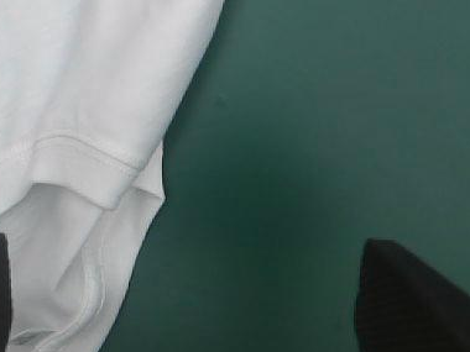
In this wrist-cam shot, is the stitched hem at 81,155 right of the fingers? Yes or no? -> No.
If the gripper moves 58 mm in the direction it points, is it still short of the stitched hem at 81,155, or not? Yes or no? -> Yes.
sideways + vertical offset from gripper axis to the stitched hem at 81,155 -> Left by 44 mm, down by 34 mm.
